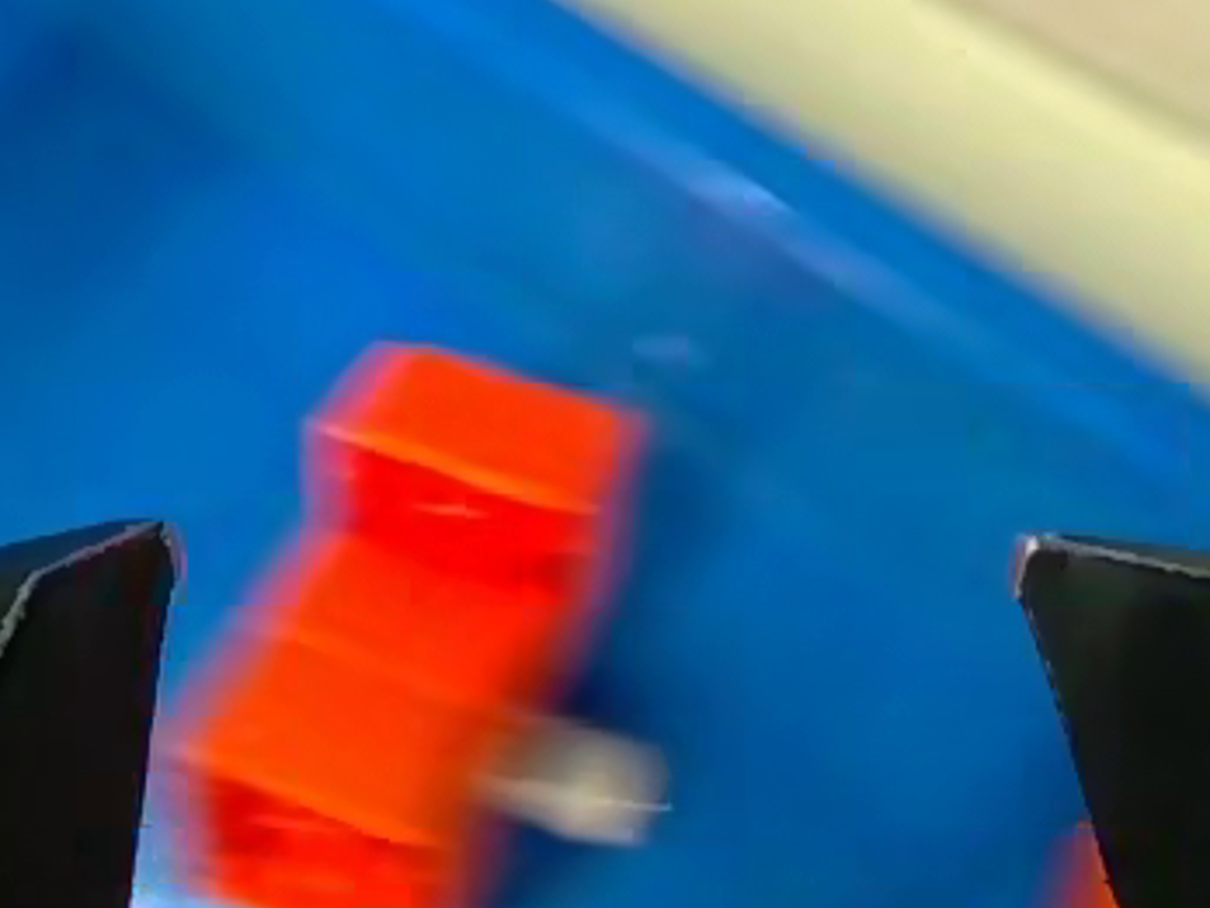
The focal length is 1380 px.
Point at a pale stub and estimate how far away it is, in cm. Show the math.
Location: (585, 787)
Edge pixels: (562, 835), (597, 733)
Span in the image = √((597 − 562)² + (835 − 733)²) = 108 px
Physical span ≈ 1.3 cm
Depth = focal length × physical span / span in the image = 1380 × 1.3 / 108 = 16.6 cm
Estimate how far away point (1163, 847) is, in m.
0.084
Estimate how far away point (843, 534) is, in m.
0.182
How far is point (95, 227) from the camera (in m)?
0.210
